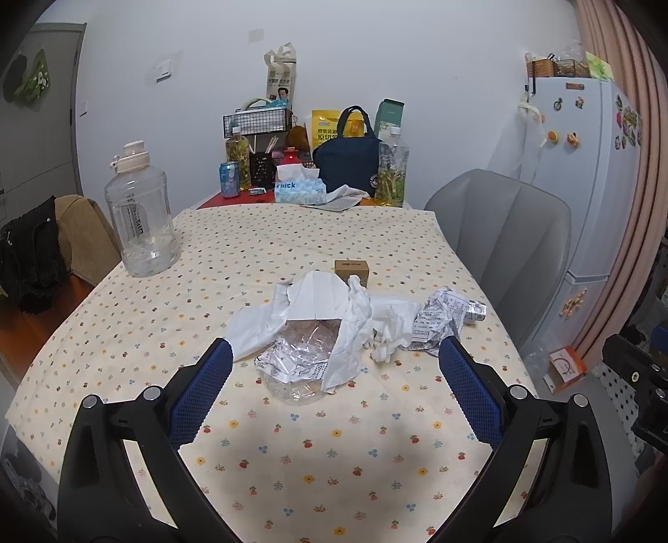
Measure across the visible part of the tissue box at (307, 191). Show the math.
Real size: about 13.5 cm
Opposite edges: (274, 191), (325, 191)
Size in pixels = 325 - 274 = 51 px
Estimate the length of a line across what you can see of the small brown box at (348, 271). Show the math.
Real size: about 4.7 cm
Opposite edges: (334, 270), (368, 274)
Size in pixels = sqrt((368 - 334)^2 + (274 - 270)^2) = 34 px
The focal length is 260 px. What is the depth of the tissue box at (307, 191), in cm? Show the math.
Depth = focal length * real size / size in pixels = 260 * 13.5 / 51 = 68.8 cm
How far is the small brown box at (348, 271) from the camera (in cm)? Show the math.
Depth = focal length * real size / size in pixels = 260 * 4.7 / 34 = 35.9 cm
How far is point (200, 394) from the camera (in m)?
0.07
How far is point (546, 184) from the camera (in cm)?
82.0
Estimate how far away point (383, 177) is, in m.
0.68
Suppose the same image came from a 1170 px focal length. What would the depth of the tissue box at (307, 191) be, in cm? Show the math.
Depth = focal length * real size / size in pixels = 1170 * 13.5 / 51 = 309.7 cm
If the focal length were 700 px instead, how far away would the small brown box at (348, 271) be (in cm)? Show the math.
Depth = focal length * real size / size in pixels = 700 * 4.7 / 34 = 96.8 cm
